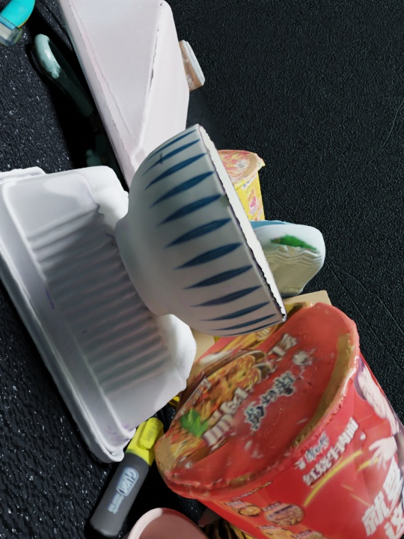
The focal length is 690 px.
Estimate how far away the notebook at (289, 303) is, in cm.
65.3
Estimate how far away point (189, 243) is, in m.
0.343
